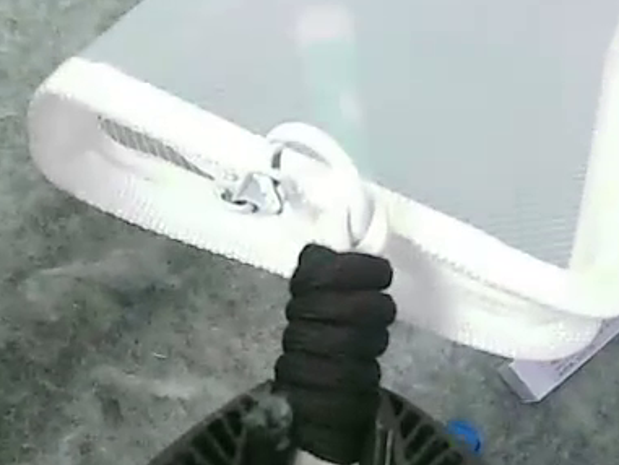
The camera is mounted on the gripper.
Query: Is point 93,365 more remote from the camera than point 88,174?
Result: Yes.
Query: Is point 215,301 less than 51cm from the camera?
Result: Yes.
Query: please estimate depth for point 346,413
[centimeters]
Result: 12.2
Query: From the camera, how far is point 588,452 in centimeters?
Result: 23.4
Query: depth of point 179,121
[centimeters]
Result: 15.3
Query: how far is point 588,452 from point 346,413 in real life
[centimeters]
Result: 14.8
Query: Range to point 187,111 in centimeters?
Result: 15.4
